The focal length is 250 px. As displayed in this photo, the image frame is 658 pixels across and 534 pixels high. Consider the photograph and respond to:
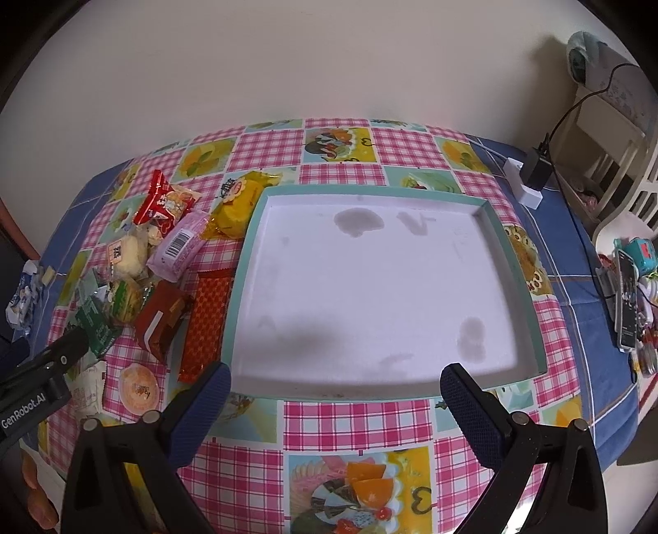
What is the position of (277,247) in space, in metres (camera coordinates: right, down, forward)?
(-0.061, -0.046, 0.272)

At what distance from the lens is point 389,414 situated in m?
0.19

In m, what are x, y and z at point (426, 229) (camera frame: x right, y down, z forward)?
(0.112, -0.072, 0.286)

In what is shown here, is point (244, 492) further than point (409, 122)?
No

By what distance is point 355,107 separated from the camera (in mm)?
418

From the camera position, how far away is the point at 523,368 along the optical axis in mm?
197

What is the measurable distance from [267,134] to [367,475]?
1.731 feet

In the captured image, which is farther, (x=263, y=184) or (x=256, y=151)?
(x=256, y=151)

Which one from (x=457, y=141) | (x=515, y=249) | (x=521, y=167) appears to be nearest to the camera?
(x=515, y=249)

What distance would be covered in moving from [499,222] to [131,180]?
67.5 centimetres

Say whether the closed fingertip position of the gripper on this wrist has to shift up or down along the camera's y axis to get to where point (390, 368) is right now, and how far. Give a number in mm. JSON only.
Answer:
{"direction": "down", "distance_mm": 32}

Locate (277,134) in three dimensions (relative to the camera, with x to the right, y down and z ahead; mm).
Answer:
(-105, -291, 404)

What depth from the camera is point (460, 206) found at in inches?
11.76

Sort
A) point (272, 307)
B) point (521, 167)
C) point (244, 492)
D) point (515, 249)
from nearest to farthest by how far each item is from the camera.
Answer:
point (244, 492), point (272, 307), point (515, 249), point (521, 167)

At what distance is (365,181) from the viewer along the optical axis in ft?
1.10

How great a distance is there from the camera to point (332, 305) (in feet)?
0.78

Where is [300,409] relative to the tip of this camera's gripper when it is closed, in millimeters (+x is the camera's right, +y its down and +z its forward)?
(-29, 64, 64)

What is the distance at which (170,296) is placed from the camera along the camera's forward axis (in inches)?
8.63

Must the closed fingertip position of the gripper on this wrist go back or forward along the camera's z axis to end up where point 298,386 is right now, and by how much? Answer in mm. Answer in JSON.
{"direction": "forward", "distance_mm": 71}

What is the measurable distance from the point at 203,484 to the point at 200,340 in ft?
0.45

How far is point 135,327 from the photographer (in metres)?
0.20

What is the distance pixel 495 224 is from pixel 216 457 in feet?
1.30

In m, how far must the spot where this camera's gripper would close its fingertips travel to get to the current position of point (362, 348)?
0.09

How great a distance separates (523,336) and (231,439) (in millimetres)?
300

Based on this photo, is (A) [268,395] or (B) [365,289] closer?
(A) [268,395]

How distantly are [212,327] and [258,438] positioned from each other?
0.360 ft

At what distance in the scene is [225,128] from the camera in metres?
0.43
